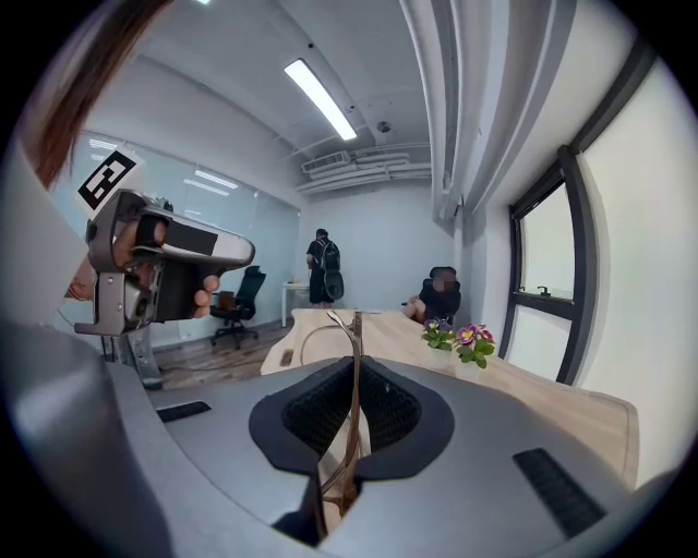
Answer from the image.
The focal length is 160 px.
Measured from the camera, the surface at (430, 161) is 216.6 centimetres away.
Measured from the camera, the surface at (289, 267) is 324.4 centimetres away.
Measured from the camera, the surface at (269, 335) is 225.0 centimetres away.
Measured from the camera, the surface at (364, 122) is 196.9 centimetres away.
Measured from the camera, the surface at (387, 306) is 276.3 centimetres away.
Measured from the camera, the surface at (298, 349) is 51.3 centimetres away.
